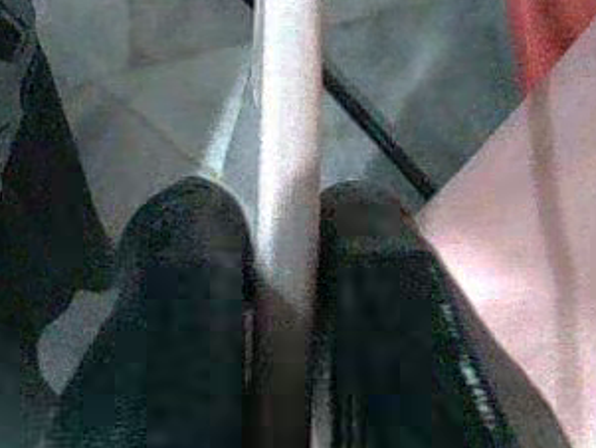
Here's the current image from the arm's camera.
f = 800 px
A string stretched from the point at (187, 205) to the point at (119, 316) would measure 2 centimeters.
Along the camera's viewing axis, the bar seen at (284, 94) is 8 centimeters out.
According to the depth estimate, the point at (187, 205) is 8 centimeters from the camera.
